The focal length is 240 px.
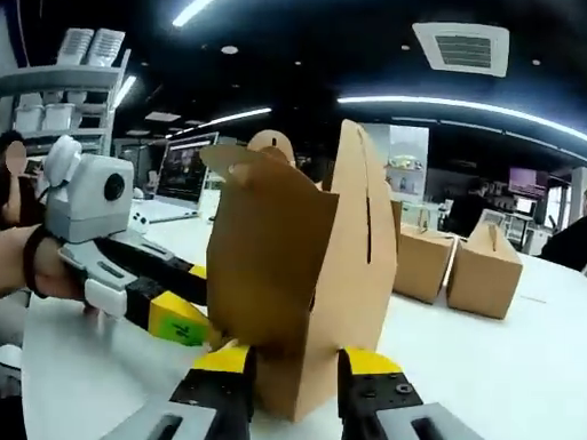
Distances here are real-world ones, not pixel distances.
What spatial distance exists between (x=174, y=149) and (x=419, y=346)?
95.9cm

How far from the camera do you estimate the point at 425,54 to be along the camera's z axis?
1868mm

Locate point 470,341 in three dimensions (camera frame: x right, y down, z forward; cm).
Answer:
(19.3, 12.7, 18.4)

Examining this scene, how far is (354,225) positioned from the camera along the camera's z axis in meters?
0.10

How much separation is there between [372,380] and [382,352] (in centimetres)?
13.3

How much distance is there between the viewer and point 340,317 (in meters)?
0.10

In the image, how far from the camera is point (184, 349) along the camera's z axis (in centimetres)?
16.2

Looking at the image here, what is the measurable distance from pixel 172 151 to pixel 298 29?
2.43 meters

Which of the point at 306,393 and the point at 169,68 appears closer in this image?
the point at 306,393

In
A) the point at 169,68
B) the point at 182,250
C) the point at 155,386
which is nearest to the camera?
the point at 155,386

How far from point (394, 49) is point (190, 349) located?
3194 mm

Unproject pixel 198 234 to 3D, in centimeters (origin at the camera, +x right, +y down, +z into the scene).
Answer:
(-21.0, 3.1, 50.7)

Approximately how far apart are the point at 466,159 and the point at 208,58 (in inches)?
195.58

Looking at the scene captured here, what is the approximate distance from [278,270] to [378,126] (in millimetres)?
5420

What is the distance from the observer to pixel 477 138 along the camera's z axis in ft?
12.06

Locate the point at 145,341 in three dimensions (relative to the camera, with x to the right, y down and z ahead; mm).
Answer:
(-127, 101, 159)

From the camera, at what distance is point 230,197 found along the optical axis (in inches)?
4.53

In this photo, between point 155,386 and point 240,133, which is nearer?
point 155,386

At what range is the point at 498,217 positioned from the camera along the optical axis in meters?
1.79

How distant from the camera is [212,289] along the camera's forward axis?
0.403 ft

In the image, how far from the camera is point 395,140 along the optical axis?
3871mm

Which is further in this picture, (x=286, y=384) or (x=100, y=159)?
(x=100, y=159)

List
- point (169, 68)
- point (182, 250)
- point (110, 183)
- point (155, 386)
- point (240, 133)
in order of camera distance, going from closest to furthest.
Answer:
point (155, 386), point (110, 183), point (182, 250), point (169, 68), point (240, 133)
